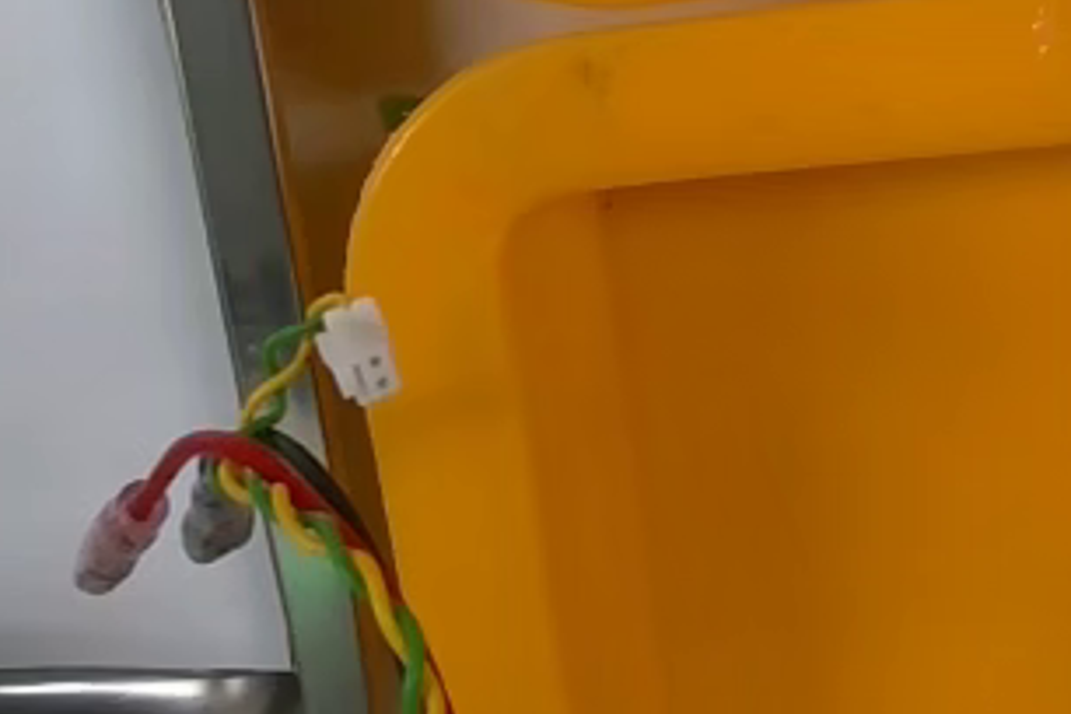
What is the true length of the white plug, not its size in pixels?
0.4 inches
